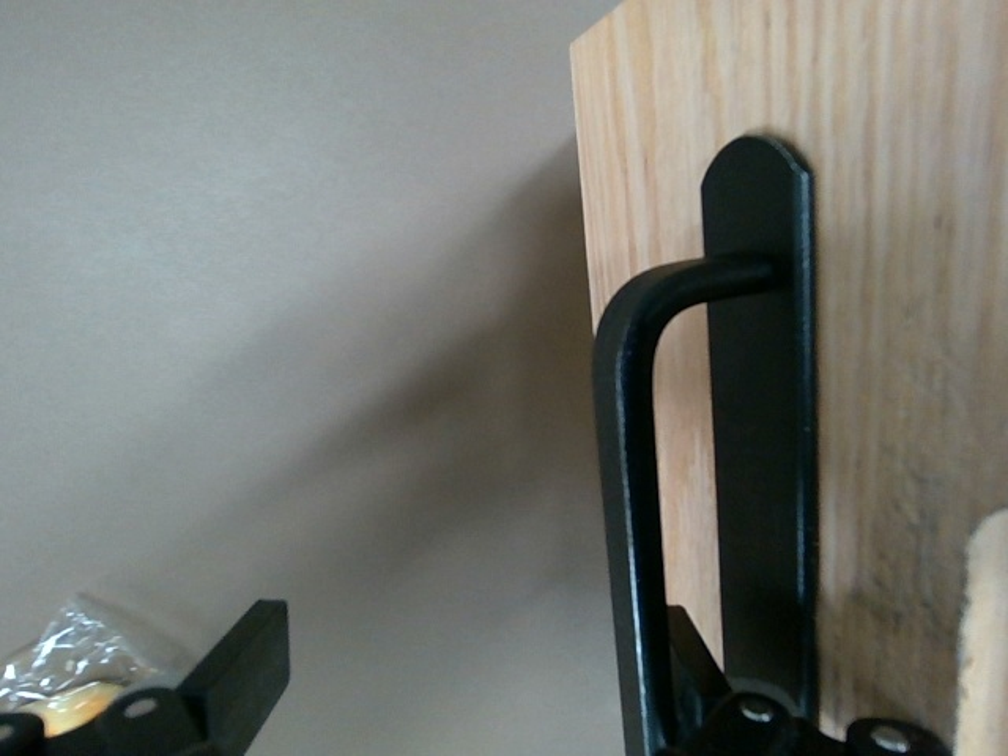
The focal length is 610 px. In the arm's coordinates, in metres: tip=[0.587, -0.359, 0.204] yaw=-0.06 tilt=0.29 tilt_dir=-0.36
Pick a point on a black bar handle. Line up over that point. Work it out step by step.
Black bar handle: at (633, 473)
Where the gripper would land: (391, 402)
Offset right in the picture ~ 0.020 m
Offset up in the picture ~ 0.050 m (measured in the arm's xy plane; from this camera angle, the point appears below the landing spot)
Picture right, in the arm's axes = (cos(yaw), sin(yaw)) = (cos(-0.06), sin(-0.06)) = (0.998, -0.060)
Picture up, in the arm's axes = (-sin(yaw), cos(yaw)) = (0.060, 0.998)
Move = offset right * picture right + offset up * picture up = 0.020 * (0.998, -0.060) + 0.050 * (0.060, 0.998) = (0.023, 0.049) m
Target = tip + move = (0.587, -0.359) + (0.023, 0.049) = (0.610, -0.310) m
Distance to move = sqrt(0.023**2 + 0.049**2) = 0.054 m
Lined up before moving (within 0.02 m)? 0.054 >= 0.02, so no
